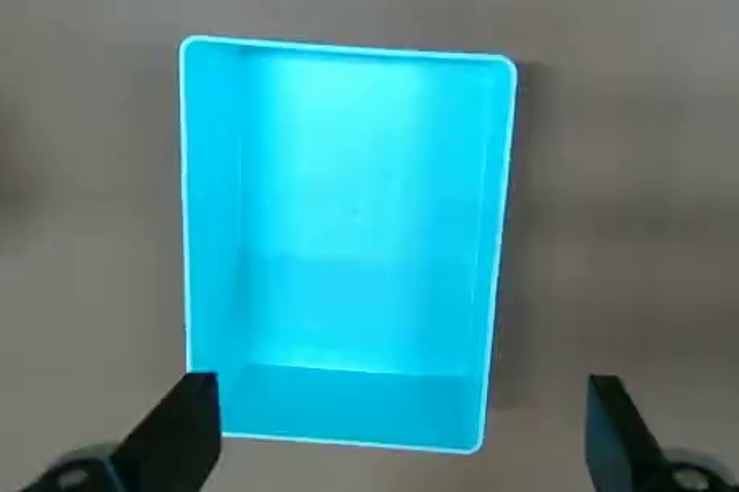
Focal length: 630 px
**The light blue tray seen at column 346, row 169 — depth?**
56.1 cm from the camera.

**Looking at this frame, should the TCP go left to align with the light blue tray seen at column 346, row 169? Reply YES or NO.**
YES

